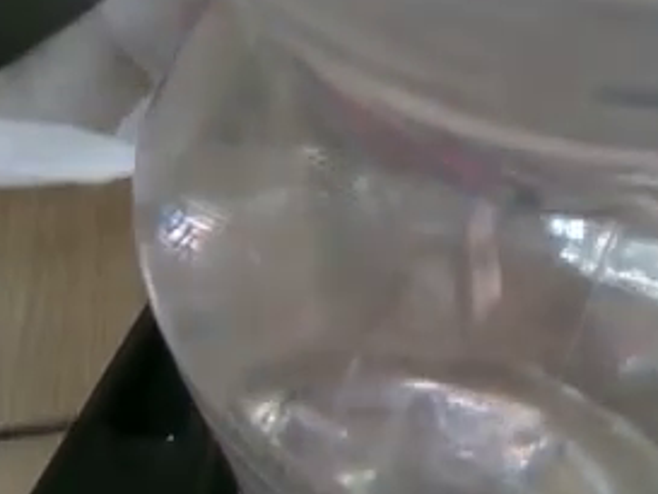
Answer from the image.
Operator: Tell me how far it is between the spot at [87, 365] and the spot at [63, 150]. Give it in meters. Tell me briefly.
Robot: Straight line: 0.083 m.
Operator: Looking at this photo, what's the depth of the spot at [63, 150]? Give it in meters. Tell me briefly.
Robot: 0.307 m.
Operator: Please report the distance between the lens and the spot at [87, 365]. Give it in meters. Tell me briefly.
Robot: About 0.310 m from the camera.
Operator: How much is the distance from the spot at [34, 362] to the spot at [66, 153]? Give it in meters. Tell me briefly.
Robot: Close to 0.080 m.
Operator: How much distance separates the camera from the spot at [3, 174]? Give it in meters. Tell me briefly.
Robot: Roughly 0.294 m.
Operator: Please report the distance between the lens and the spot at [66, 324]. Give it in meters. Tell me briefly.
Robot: Close to 0.308 m.
